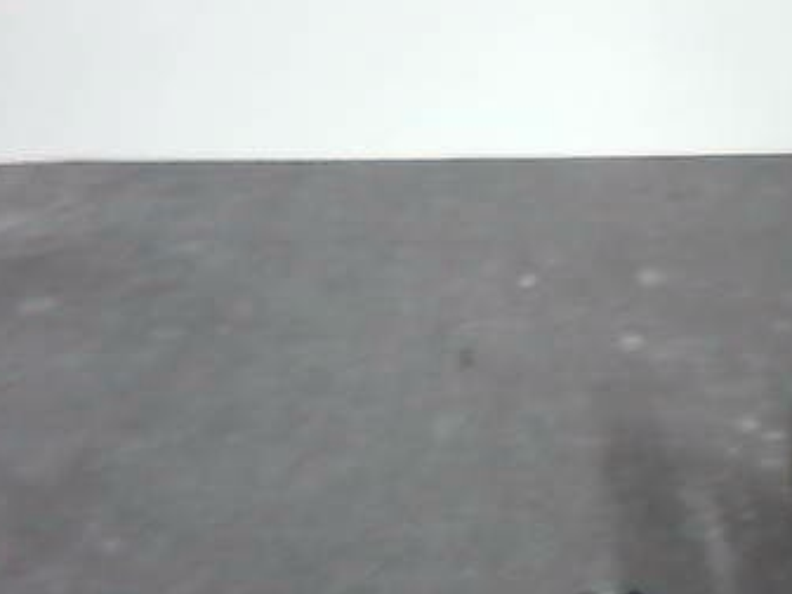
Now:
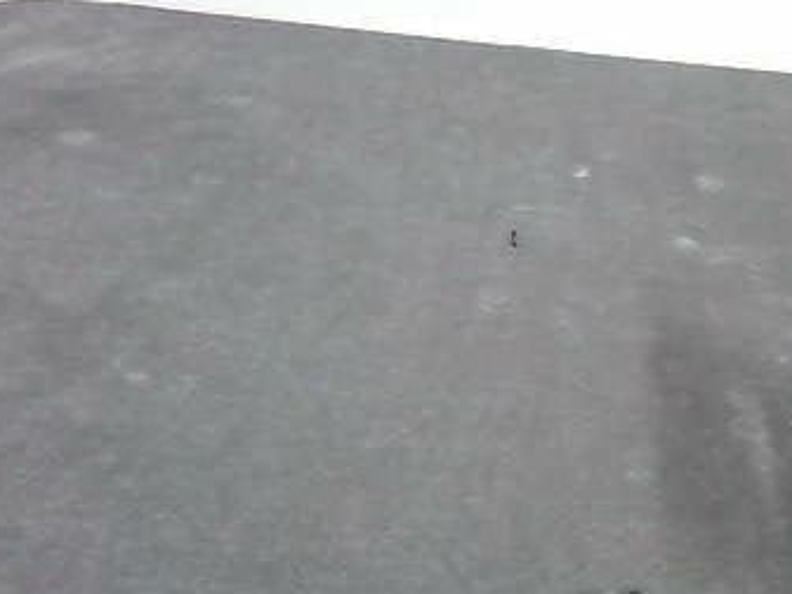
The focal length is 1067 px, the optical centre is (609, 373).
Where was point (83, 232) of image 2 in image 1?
[50, 401]
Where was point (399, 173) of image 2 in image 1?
[352, 303]
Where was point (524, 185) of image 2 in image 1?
[473, 300]
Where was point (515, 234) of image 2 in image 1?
[466, 353]
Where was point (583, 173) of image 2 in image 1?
[528, 282]
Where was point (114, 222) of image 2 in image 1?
[79, 387]
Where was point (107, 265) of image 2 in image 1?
[74, 432]
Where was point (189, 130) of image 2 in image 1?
[146, 283]
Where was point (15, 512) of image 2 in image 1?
out of view
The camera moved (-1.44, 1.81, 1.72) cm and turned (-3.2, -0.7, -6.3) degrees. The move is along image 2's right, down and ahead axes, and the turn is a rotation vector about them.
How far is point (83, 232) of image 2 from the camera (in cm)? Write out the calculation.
In image 1: (50, 401)
Lens distortion: small
Corrected for the turn = (50, 401) rotated by (3.2, 0.7, 6.3) degrees = (69, 281)
Shift in y = 281 - 232 = 49 px
Pixels from centre = 281 - 373 = -92 px
Depth = (focal length * move down - pixels from centre * move ahead) / shift = (1067 * 1.81 - (-92) * 1.72) / 49 = (1931.27 - (-158.24)) / 49 = 2089.51 / 49 = 42.6 cm
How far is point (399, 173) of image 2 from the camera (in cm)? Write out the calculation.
In image 1: (352, 303)
Lens distortion: small
Corrected for the turn = (352, 303) rotated by (3.2, 0.7, 6.3) degrees = (377, 216)
Shift in y = 216 - 173 = 43 px
Pixels from centre = 216 - 373 = -157 px
Depth = (focal length * move down - pixels from centre * move ahead) / shift = (1067 * 1.81 - (-157) * 1.72) / 43 = (1931.27 - (-270.04)) / 43 = 2201.31 / 43 = 51.2 cm
